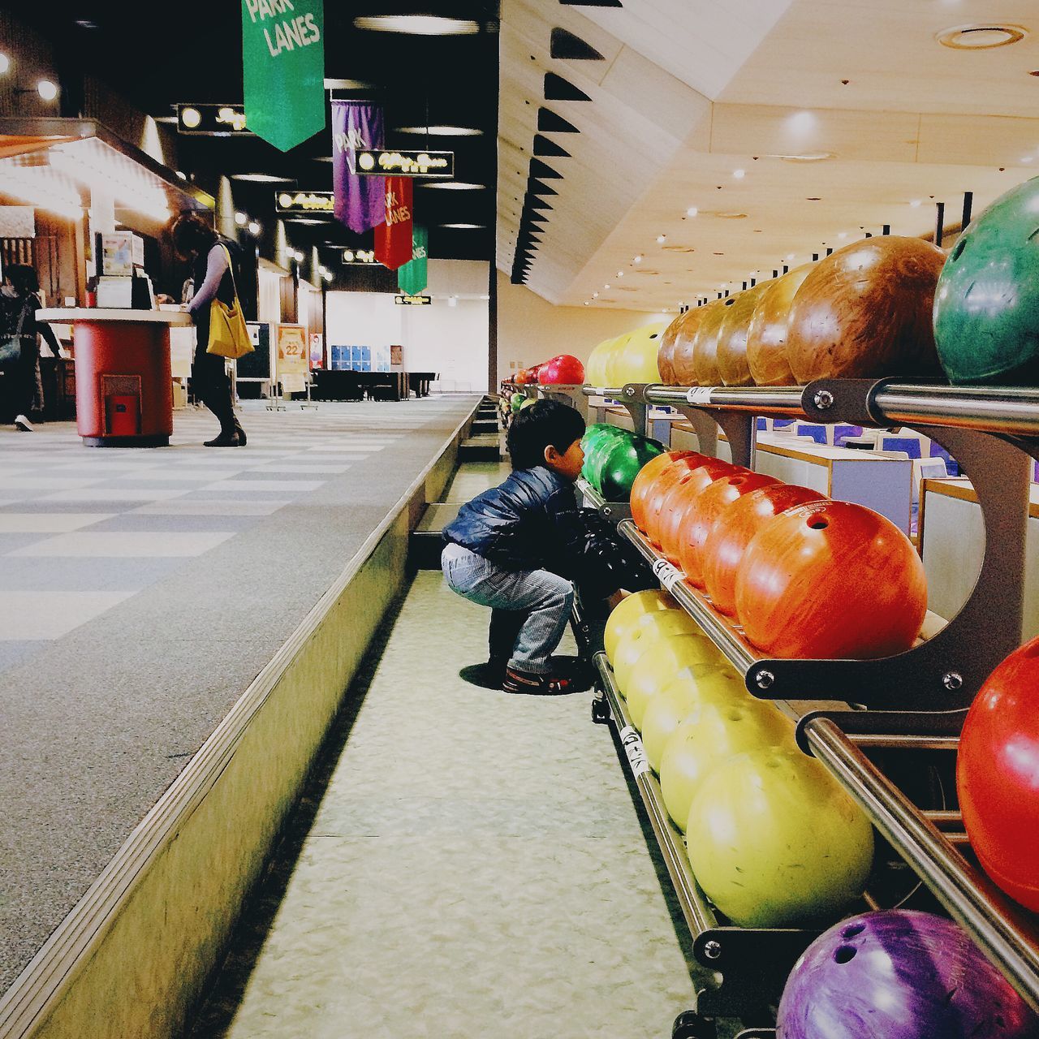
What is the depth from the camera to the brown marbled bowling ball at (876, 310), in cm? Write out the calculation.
Edge pixels: (789, 313), (932, 313)
Physical size across the view: about 21.9 cm
Size in pixels = 932 - 789 = 143 px
Focal length: about 970 px
Depth = focal length * physical size / size in pixels = 970 * 21.9 / 143 = 148.6 cm
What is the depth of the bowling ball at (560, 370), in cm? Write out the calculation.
Edge pixels: (537, 371), (584, 371)
Physical size across the view: about 27.7 cm
Size in pixels = 584 - 537 = 47 px
Depth = focal length * physical size / size in pixels = 970 * 27.7 / 47 = 571.7 cm
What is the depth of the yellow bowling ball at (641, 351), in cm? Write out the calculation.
Edge pixels: (643, 326), (643, 384)
Physical size across the view: about 21.6 cm
Size in pixels = 384 - 326 = 58 px
Depth = focal length * physical size / size in pixels = 970 * 21.6 / 58 = 361.2 cm
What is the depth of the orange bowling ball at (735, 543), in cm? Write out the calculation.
Edge pixels: (808, 487), (716, 609)
Physical size across the view: about 30.9 cm
Size in pixels = sqrt((808 - 716)^2 + (609 - 487)^2) = 153 px
Depth = focal length * physical size / size in pixels = 970 * 30.9 / 153 = 195.9 cm
